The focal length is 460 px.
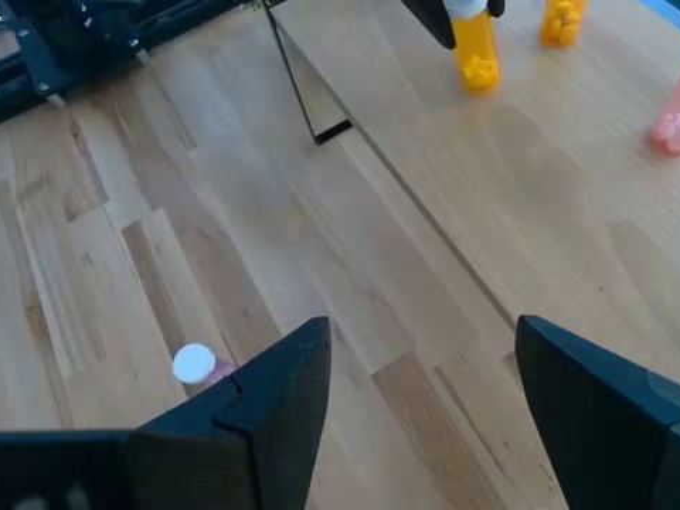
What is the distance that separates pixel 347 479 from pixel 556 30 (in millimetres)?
328

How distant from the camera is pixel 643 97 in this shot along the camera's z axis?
244mm

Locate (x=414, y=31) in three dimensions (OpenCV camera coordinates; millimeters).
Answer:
(49, -146, 296)

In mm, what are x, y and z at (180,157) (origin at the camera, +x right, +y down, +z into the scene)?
(-161, -99, 487)

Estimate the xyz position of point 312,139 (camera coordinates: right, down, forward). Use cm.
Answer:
(-2.6, -11.6, 46.5)

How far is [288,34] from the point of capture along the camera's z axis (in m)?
0.317

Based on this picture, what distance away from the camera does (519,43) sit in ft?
0.907

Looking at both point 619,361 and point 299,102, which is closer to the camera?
point 619,361

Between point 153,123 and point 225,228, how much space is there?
16.7cm

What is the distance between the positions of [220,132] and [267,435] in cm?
46.7

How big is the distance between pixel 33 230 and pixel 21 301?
0.076 metres

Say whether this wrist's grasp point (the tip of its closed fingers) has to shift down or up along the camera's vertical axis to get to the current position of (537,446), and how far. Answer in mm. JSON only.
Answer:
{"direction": "down", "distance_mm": 118}

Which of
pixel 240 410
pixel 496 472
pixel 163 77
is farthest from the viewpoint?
pixel 163 77

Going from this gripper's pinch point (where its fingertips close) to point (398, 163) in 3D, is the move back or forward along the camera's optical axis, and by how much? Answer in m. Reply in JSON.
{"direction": "forward", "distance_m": 0.148}

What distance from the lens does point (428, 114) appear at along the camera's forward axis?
0.266 meters

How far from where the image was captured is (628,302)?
0.199 meters

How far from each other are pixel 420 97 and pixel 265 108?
262mm

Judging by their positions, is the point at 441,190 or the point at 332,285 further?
the point at 332,285

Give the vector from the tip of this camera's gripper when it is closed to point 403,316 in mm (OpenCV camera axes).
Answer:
(30, 31, 264)

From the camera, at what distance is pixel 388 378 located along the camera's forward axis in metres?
0.353

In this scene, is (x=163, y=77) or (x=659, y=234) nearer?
(x=659, y=234)

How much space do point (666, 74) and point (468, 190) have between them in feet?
0.463

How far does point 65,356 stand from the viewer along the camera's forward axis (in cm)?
41.6

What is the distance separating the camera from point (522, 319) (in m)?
0.104

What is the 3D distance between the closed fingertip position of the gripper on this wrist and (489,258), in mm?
126

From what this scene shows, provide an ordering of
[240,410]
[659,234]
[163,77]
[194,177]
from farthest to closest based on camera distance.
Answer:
[163,77]
[194,177]
[659,234]
[240,410]

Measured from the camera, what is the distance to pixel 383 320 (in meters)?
0.373
